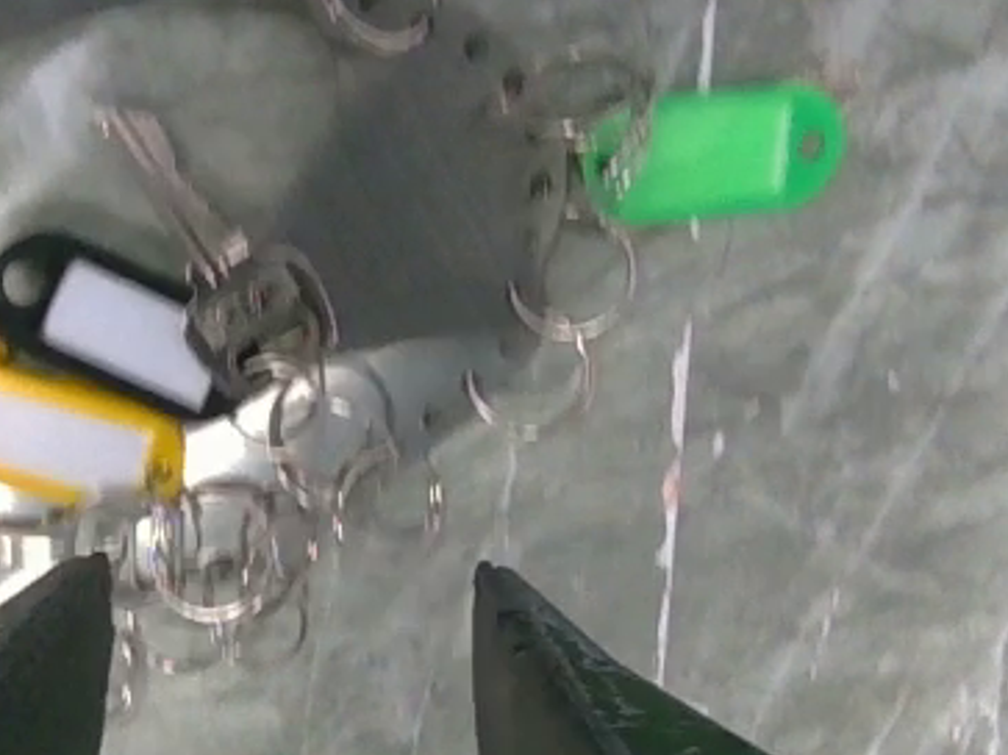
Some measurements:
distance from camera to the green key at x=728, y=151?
8.2 inches.
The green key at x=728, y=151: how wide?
0.9 inches.
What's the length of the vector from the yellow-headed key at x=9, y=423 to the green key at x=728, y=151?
5.3 inches.
